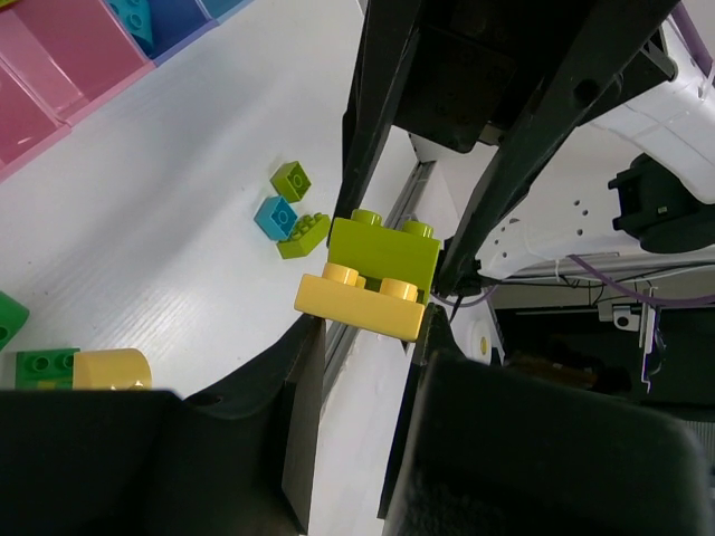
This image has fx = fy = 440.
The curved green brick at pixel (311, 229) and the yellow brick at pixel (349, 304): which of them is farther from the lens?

the curved green brick

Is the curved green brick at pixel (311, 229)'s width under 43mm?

yes

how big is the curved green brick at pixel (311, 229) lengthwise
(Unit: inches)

2.7in

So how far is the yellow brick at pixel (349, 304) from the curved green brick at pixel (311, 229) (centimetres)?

36.0cm

